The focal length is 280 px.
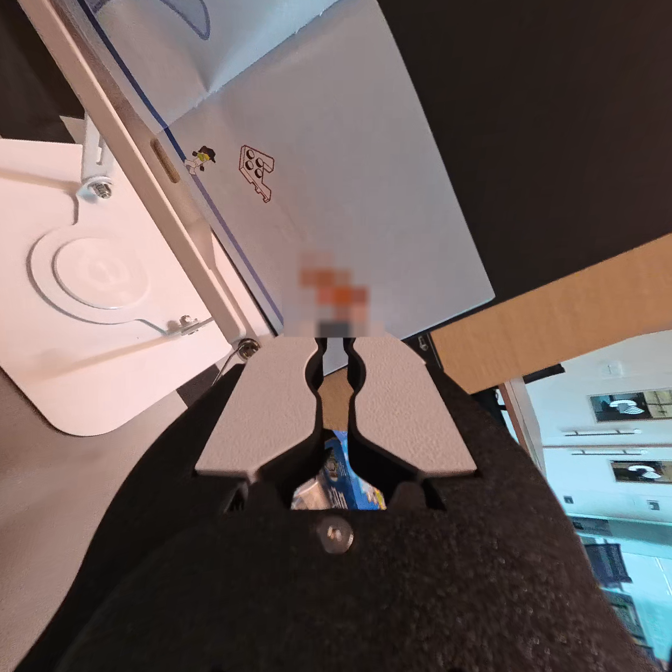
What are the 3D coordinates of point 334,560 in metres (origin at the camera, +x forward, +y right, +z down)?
(0.046, 0.000, 0.037)

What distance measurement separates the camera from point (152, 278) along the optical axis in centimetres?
26.8

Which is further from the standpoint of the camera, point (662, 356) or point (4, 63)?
point (662, 356)

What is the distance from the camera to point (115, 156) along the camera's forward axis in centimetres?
11.5

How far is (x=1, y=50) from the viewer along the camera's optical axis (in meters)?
0.227

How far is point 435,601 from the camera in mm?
42

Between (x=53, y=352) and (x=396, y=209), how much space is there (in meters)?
0.255

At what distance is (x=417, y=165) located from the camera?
0.119 metres

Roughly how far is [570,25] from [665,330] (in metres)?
4.873

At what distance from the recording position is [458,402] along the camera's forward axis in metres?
0.081

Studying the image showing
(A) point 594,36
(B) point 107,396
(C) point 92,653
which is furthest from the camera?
(B) point 107,396

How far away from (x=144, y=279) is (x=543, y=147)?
11.72 inches

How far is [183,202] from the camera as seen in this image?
0.126 m

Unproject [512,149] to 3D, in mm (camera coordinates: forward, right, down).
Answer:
(115, 72, -76)

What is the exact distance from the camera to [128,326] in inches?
9.67

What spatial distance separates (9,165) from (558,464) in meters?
6.149

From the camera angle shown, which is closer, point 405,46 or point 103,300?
point 405,46

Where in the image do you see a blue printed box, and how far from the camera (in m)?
(345, 487), 0.357 m
